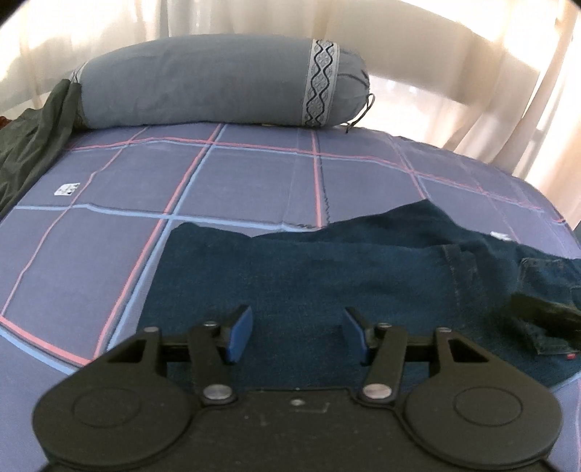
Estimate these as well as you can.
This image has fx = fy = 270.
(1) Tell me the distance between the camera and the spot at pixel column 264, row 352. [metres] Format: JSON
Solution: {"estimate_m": 0.139}
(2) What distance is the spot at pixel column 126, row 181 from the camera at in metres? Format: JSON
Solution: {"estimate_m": 0.273}
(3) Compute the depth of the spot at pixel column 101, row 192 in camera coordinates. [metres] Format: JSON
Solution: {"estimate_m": 0.254}
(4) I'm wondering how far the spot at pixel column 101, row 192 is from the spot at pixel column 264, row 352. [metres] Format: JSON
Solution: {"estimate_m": 0.270}
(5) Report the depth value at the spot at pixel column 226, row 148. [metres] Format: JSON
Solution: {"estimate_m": 0.347}
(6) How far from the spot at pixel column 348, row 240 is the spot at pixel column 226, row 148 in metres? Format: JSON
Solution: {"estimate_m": 0.229}
